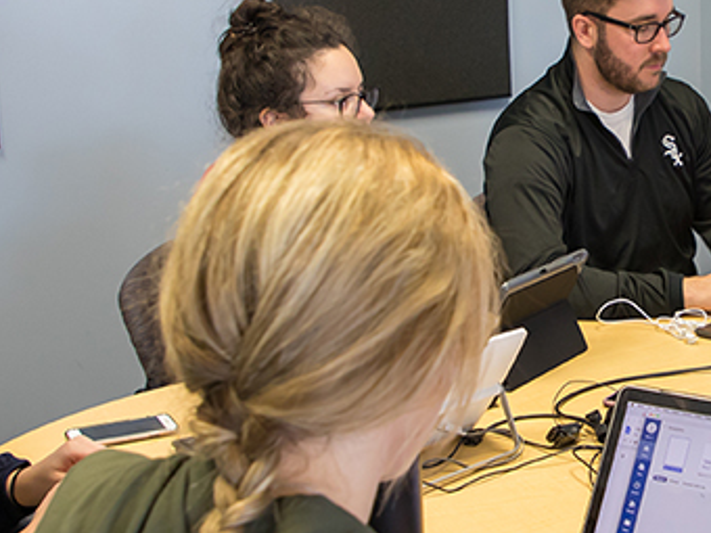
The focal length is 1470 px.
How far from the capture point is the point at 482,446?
6.66 ft

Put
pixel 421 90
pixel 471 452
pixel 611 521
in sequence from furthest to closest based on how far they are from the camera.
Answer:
pixel 421 90, pixel 471 452, pixel 611 521

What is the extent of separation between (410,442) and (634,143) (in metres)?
2.17

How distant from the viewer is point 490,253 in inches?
40.3

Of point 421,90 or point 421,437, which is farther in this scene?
point 421,90

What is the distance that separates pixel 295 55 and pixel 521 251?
59cm

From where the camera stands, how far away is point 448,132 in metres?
3.83

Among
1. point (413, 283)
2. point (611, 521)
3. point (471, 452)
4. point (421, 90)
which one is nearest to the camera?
point (413, 283)

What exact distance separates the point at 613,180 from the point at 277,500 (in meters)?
2.21

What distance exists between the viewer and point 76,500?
108 centimetres

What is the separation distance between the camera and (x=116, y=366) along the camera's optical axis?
3526mm

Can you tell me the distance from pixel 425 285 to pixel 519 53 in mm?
3018

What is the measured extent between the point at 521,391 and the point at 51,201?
1.50 m

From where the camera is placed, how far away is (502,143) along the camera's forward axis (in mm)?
2986

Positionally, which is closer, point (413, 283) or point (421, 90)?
point (413, 283)

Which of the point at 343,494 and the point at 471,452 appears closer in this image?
the point at 343,494

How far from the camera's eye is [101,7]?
11.0 ft

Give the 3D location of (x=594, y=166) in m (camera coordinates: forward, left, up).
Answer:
(3.05, -0.50, 0.21)

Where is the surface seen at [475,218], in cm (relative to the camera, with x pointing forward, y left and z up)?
(101, -8, 3)

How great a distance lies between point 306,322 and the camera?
93 centimetres

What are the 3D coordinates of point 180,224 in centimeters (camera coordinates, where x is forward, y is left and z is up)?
(101, 12, 3)

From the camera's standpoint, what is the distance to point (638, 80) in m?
2.98

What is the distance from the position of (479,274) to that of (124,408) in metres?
1.37
